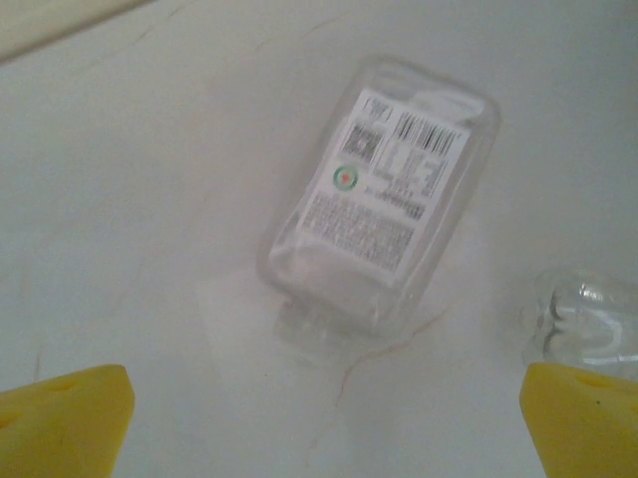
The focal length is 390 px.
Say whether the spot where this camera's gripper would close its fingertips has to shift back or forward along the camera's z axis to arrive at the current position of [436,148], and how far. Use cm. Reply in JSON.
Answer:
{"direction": "forward", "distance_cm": 10.6}

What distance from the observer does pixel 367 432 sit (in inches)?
9.16

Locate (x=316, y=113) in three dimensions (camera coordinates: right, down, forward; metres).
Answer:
(-0.002, -0.084, 0.261)

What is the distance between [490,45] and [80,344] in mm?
336

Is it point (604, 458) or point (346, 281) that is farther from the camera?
point (346, 281)

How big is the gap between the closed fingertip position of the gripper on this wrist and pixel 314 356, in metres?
0.15

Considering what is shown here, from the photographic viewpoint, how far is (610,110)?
23.9 cm

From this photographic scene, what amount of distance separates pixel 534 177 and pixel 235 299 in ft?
0.66

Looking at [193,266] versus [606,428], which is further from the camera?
[193,266]

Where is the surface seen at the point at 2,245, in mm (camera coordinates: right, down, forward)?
(-226, 5, 276)

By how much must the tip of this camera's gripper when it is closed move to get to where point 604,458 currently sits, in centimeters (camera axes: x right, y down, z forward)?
(4.9, 0.4, -2.5)

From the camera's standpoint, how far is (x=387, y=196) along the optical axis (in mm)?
199

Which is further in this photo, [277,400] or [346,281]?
[277,400]

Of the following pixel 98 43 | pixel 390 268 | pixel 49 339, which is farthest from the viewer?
pixel 98 43

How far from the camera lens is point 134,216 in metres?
0.27

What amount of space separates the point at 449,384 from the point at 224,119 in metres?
0.22

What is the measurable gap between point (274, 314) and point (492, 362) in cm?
13.4

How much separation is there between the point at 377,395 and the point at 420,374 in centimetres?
2.9

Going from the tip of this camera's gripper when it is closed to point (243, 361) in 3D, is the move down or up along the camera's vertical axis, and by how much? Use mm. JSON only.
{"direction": "down", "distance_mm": 43}

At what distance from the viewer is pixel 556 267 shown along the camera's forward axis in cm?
23.2

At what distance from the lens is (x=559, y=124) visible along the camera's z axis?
242 millimetres

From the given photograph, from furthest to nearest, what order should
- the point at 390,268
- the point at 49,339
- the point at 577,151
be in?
the point at 49,339 > the point at 577,151 > the point at 390,268

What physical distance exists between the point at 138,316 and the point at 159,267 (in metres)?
0.04

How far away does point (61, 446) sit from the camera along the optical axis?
0.231 feet

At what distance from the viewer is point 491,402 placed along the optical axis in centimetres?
22.7

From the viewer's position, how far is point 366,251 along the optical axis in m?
0.20

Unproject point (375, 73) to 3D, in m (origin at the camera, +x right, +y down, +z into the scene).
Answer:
(0.037, -0.110, 0.260)
